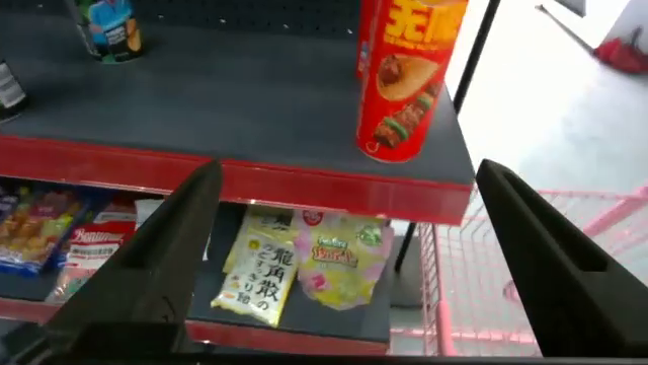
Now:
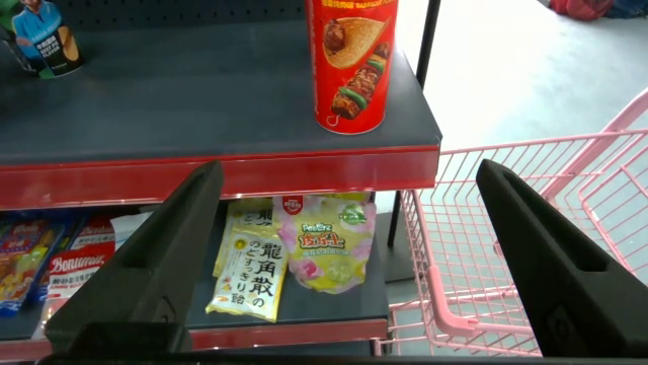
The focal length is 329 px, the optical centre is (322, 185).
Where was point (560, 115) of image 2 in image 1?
[590, 165]
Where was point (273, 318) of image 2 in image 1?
[275, 324]
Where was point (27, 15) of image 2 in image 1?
[103, 5]
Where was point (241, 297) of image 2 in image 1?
[247, 297]
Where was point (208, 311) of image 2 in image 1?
[212, 305]
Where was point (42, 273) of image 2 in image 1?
[64, 240]
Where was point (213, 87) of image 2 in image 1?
[260, 95]
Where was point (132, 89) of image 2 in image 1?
[184, 85]
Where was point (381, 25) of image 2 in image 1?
[435, 67]
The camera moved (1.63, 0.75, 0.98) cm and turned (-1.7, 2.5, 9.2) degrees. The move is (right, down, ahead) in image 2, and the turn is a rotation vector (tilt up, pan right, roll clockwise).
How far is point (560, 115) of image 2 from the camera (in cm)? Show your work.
In image 1: (590, 165)
Lens distortion: small
Corrected for the turn = (590, 165) rotated by (1.7, -2.5, -9.2) degrees = (561, 116)
Disparity in x = 561 − 560 = 1 px, too small to triangulate
Depth ≈ 188.3 cm
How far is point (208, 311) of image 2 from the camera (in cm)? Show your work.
In image 1: (212, 305)
Lens distortion: small
Corrected for the turn = (212, 305) rotated by (1.7, -2.5, -9.2) degrees = (217, 313)
Disparity in x = 217 − 208 = 9 px, too small to triangulate
Depth ≈ 61.3 cm
